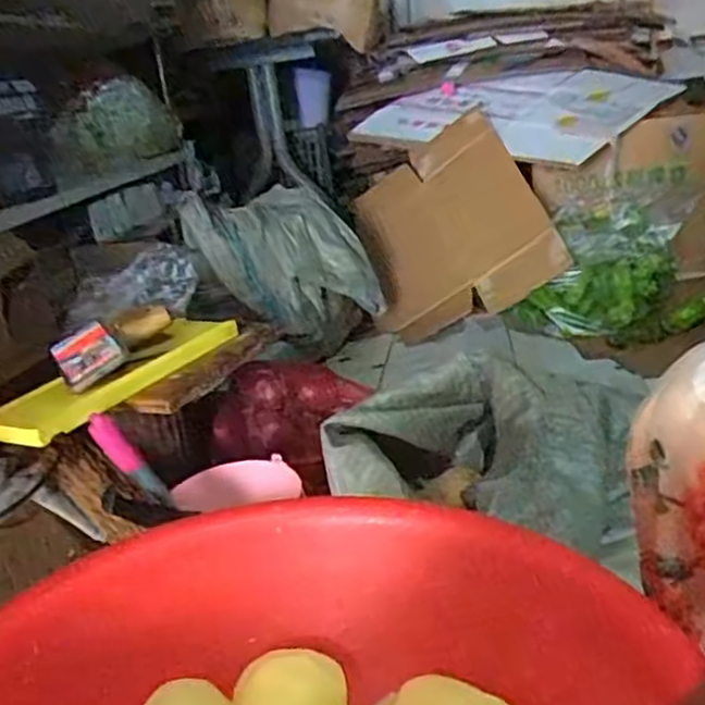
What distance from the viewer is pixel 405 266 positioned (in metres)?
1.896

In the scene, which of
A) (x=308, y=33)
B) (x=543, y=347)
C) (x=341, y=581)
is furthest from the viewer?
(x=308, y=33)

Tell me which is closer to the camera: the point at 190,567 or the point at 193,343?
the point at 190,567

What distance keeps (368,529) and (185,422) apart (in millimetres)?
675

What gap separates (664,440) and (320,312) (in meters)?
1.330

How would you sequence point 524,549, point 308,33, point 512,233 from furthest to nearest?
point 308,33 > point 512,233 > point 524,549

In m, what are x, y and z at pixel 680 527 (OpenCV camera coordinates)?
(0.159, 0.085, 0.367)

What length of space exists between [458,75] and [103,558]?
2.164 m

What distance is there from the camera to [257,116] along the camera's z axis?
260.7cm

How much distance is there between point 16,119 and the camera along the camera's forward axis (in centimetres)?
144.2

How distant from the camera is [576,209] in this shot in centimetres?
204.8

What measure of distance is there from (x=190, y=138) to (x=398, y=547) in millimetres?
2046

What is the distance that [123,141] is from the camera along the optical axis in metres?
1.984

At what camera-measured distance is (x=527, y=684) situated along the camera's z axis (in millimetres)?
423

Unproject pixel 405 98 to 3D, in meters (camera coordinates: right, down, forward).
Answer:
(0.167, -0.804, 2.391)

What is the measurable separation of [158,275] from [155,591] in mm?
819

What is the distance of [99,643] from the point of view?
0.439m

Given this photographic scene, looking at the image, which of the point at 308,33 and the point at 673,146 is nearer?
the point at 673,146

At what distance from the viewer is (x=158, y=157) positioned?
7.094 ft

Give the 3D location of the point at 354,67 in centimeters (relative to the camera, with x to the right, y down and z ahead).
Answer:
(0.6, -99.5, 264.4)

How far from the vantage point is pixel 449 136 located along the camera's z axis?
2.062 meters

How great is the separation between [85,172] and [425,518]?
64.96 inches

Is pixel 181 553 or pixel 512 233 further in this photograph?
pixel 512 233
